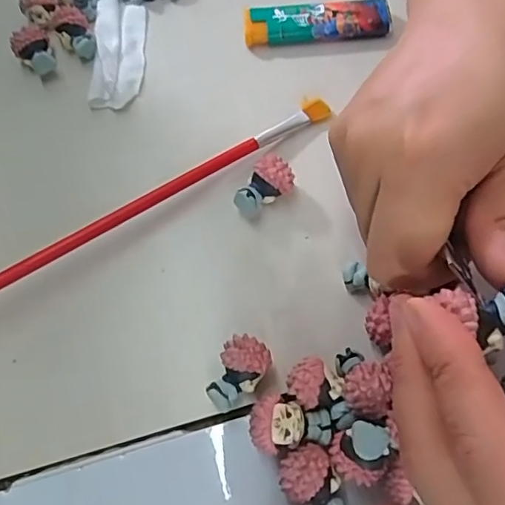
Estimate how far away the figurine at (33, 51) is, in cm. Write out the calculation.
Edges: (21, 27), (50, 74)
Real size ≈ 3.0 cm
Size in pixels = √((50 − 21)² + (74 − 27)²) = 55 px
Focal length ≈ 540 px
Depth = focal length × real size ÷ size in pixels = 540 × 3.0 ÷ 55 = 29.5 cm
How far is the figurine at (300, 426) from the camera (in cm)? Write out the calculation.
Edges: (249, 428), (353, 412)
Real size ≈ 3.9 cm
Size in pixels = √((353 − 249)² + (428 − 412)²) = 105 px
Depth = focal length × real size ÷ size in pixels = 540 × 3.9 ÷ 105 = 20.1 cm
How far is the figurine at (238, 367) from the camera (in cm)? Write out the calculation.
Edges: (261, 341), (215, 407)
Real size ≈ 3.1 cm
Size in pixels = √((261 − 215)² + (407 − 341)²) = 80 px
Depth = focal length × real size ÷ size in pixels = 540 × 3.1 ÷ 80 = 20.9 cm
